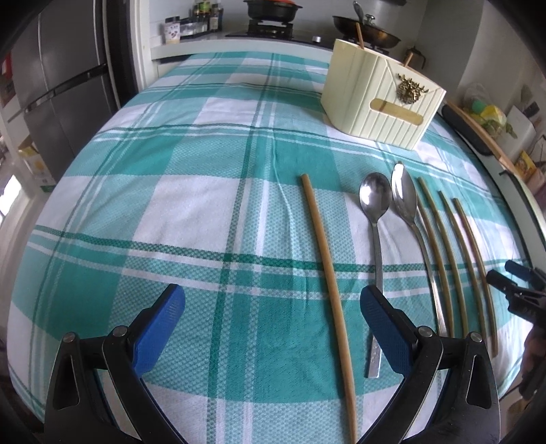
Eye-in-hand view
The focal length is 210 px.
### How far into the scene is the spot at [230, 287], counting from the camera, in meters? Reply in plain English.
The spot at [230, 287] appears at a camera distance of 0.133 m.

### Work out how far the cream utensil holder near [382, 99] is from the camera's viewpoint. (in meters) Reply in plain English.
The cream utensil holder near [382, 99] has a depth from the camera of 0.208 m.

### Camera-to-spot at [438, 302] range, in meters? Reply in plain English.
The spot at [438, 302] has a depth from the camera of 0.136 m.

